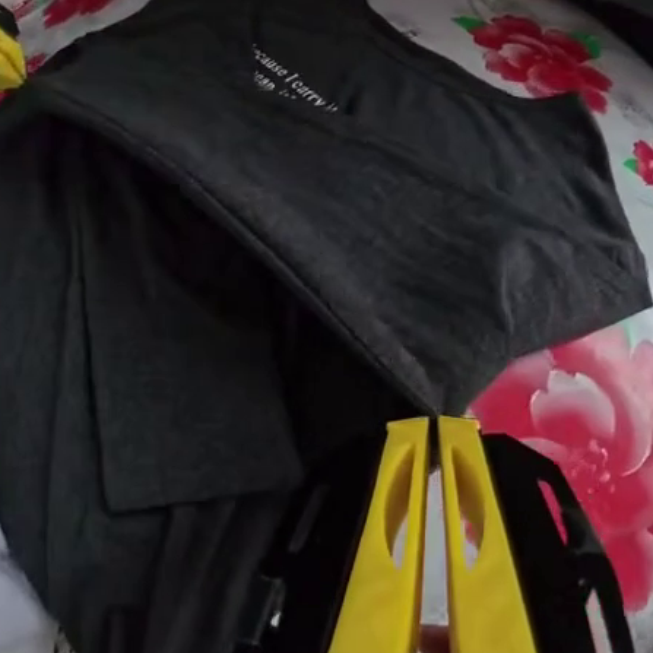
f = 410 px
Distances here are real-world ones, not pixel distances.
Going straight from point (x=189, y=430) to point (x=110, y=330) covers 0.080 metres.
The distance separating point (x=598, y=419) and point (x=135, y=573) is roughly 0.283 metres.
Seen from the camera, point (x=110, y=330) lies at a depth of 0.233 metres.
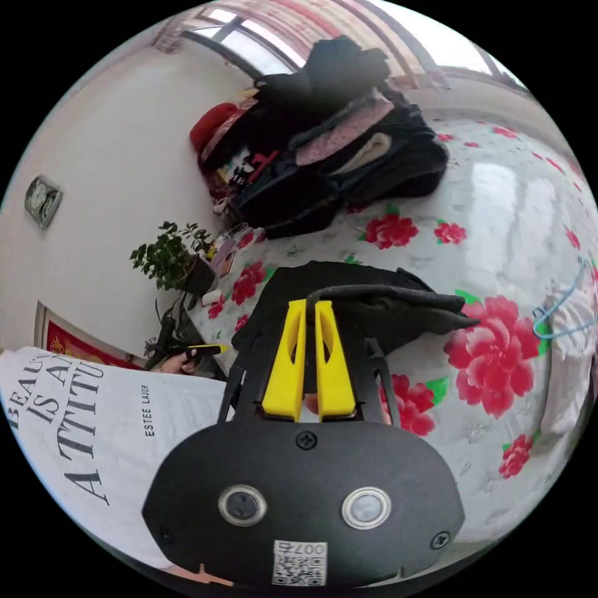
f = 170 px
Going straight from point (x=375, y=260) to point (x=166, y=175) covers 1.459 metres.
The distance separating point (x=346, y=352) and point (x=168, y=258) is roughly 0.905 metres.
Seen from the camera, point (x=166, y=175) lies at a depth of 0.811 metres.
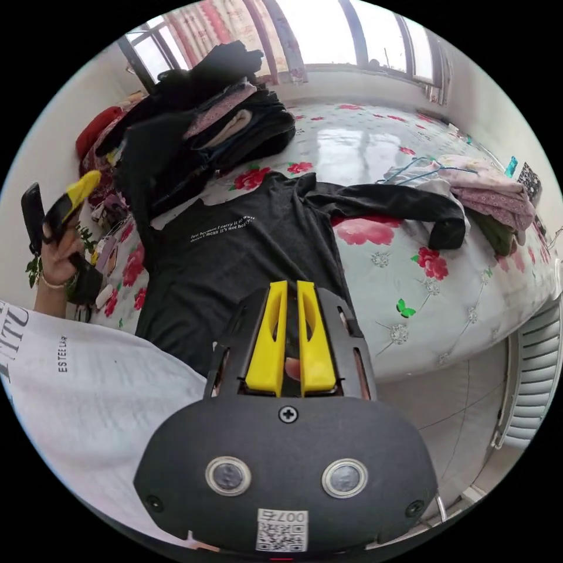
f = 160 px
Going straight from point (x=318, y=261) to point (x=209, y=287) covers 0.225 metres.
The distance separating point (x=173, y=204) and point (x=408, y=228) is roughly 0.781 metres.
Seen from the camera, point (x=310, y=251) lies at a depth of 0.308 metres.
